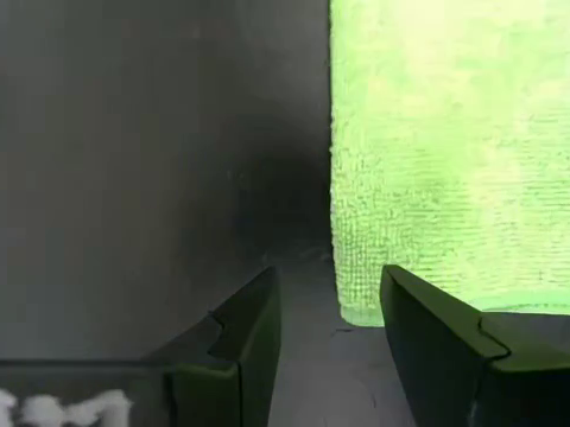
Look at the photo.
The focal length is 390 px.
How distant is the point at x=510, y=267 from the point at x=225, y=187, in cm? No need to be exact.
approx. 10 centimetres
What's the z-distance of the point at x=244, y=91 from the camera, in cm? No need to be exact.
approx. 13 centimetres
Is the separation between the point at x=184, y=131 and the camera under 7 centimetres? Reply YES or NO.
NO
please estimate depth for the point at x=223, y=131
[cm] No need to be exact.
approx. 13 centimetres
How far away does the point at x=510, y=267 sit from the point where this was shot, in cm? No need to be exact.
approx. 13 centimetres
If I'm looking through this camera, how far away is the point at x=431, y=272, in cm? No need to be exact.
approx. 13 centimetres
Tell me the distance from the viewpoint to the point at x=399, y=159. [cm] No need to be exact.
approx. 13 centimetres
